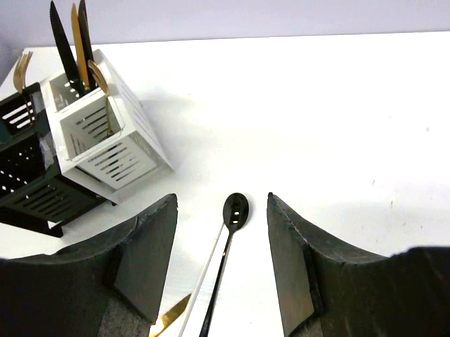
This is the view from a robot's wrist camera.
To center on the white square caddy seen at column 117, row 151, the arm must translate left.
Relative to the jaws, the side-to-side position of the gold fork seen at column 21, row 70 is 0.305 meters to the left.
